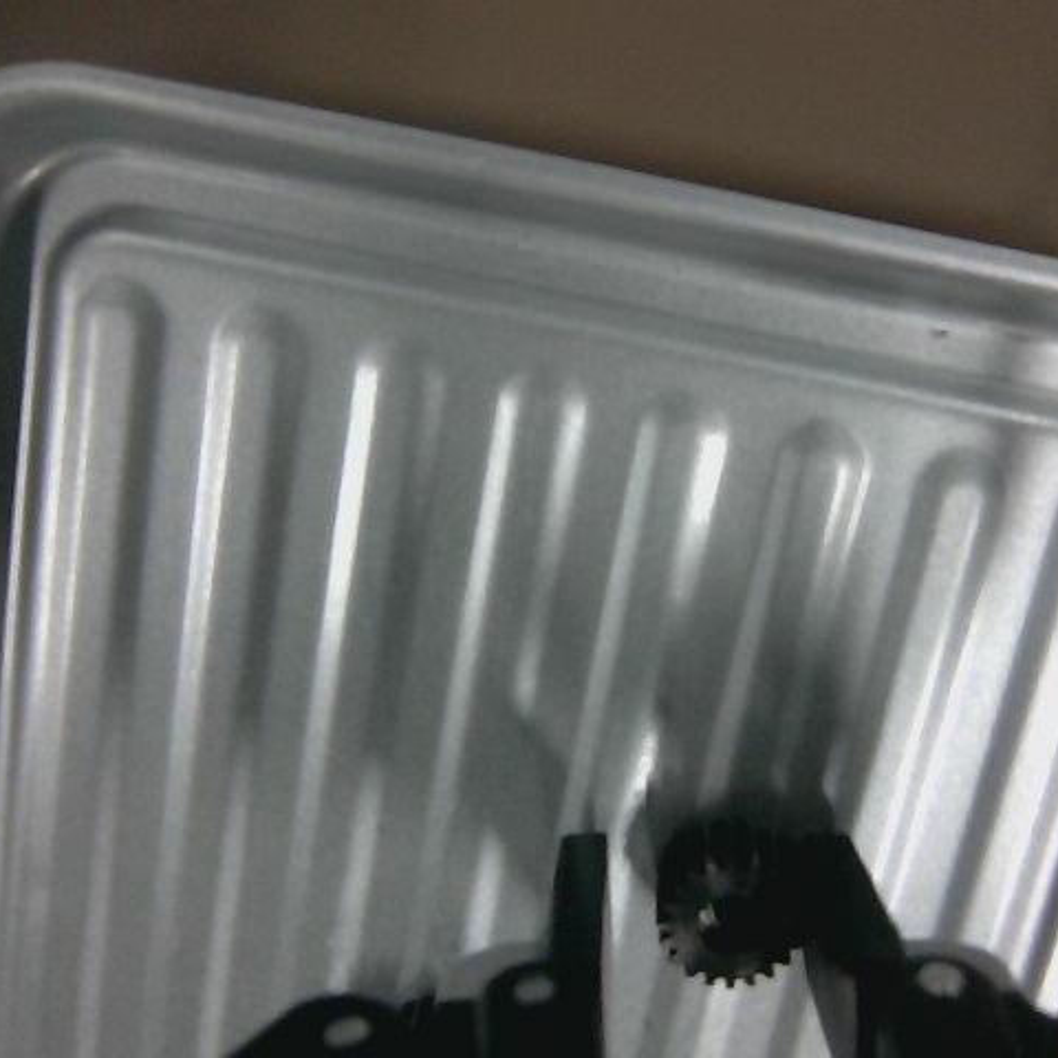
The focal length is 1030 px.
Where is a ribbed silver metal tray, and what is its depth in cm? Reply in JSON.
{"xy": [419, 505], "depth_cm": 15.0}
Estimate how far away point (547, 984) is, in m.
0.11
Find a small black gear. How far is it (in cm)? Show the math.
Position in the image: (724, 915)
Opposite edges: (713, 823), (730, 985)
Apparent span = √((730 − 713)² + (985 − 823)²) = 163 px
Physical span ≈ 2.2 cm
Distance from the camera = focal length × physical span ÷ apparent span = 1030 × 2.2 ÷ 163 = 13.9 cm
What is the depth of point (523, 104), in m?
0.14
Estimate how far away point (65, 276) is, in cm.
14.5
